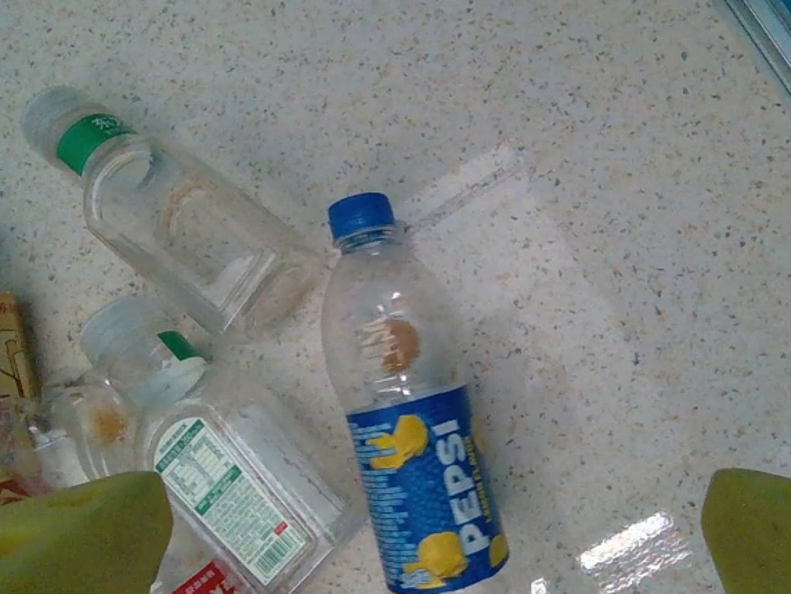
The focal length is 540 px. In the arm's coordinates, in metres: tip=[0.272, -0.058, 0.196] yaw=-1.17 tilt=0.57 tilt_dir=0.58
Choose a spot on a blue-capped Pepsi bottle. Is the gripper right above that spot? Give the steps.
Blue-capped Pepsi bottle: at (404, 443)
Where the gripper would land: (470, 410)
Error right in the picture ≈ -0.026 m
Error up in the picture ≈ -0.012 m
Picture right, in the arm's axes = (cos(yaw), sin(yaw)) = (cos(-1.17), sin(-1.17)) = (0.390, -0.921)
Picture up, in the arm's axes = (-sin(yaw), cos(yaw)) = (0.921, 0.390)
Move = error right × picture right + error up × picture up = -0.026 × (0.390, -0.921) + (-0.012) × (0.921, 0.390) = (-0.021, 0.019) m
New position = tip + move = (0.272, -0.058) + (-0.021, 0.019) = (0.251, -0.039) m
Distance to move = √((-0.021)² + 0.019²) = 0.028 m
Lined up (within 0.02 m)? 0.028 ≥ 0.02, so no
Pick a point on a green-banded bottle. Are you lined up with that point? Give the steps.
Green-banded bottle: at (176, 215)
Where the gripper would land: (470, 410)
Error right in the picture ≈ -0.133 m
Error up in the picture ≈ 0.089 m
Picture right, in the arm's axes = (cos(yaw), sin(yaw)) = (cos(-1.17), sin(-1.17)) = (0.390, -0.921)
Picture up, in the arm's axes = (-sin(yaw), cos(yaw)) = (0.921, 0.390)
Move = error right × picture right + error up × picture up = -0.133 × (0.390, -0.921) + 0.089 × (0.921, 0.390) = (0.030, 0.157) m
New position = tip + move = (0.272, -0.058) + (0.030, 0.157) = (0.302, 0.099) m
Distance to move = √(0.030² + 0.157²) = 0.160 m
Lined up (within 0.02 m)? 0.160 ≥ 0.02, so no
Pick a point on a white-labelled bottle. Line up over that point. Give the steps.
White-labelled bottle: at (231, 492)
Where the gripper would land: (470, 410)
Error right in the picture ≈ -0.100 m
Error up in the picture ≈ -0.033 m
Picture right, in the arm's axes = (cos(yaw), sin(yaw)) = (cos(-1.17), sin(-1.17)) = (0.390, -0.921)
Picture up, in the arm's axes = (-sin(yaw), cos(yaw)) = (0.921, 0.390)
Move = error right × picture right + error up × picture up = -0.100 × (0.390, -0.921) + (-0.033) × (0.921, 0.390) = (-0.069, 0.079) m
New position = tip + move = (0.272, -0.058) + (-0.069, 0.079) = (0.203, 0.021) m
Distance to move = √((-0.069)² + 0.079²) = 0.105 m
Lined up before the move (within 0.02 m)? 0.105 ≥ 0.02, so no
